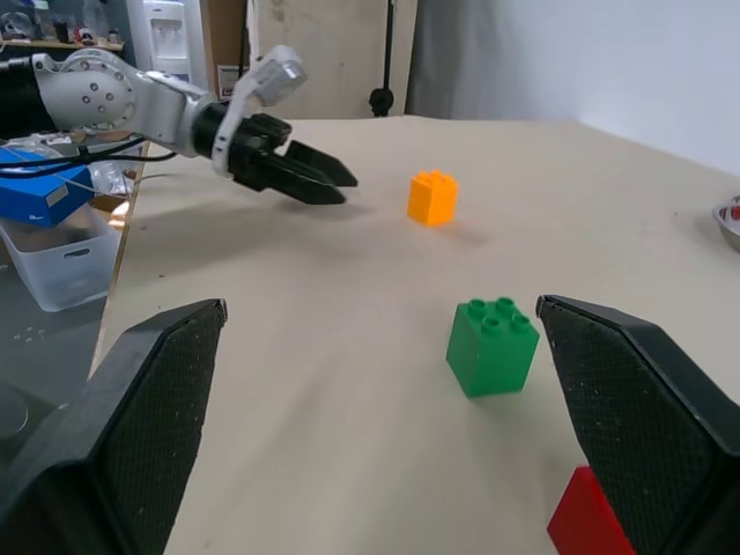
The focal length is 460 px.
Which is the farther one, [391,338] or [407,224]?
[407,224]

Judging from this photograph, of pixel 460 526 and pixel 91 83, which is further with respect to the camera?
pixel 91 83

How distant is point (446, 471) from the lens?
18.9 cm

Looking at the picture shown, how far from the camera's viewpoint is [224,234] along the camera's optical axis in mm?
365

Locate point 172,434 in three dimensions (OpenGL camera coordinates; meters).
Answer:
(-0.030, -0.025, -0.073)

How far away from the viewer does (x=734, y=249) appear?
40.4 cm

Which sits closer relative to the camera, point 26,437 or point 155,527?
point 155,527

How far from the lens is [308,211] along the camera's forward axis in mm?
415

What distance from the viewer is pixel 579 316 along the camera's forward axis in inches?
3.40

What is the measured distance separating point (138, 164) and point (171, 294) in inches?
11.04

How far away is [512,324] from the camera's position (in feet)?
0.712

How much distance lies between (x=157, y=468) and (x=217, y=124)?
354 millimetres

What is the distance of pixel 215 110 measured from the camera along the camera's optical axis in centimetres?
37.8

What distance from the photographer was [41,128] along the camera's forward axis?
0.344m

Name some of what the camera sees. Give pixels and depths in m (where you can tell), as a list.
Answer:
- red cube (590,517)
- green cube (494,345): 0.214 m

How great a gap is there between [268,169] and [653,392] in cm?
35.4

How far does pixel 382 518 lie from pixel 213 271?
20.8cm

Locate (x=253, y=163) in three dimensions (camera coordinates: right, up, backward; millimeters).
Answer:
(-88, 93, -378)
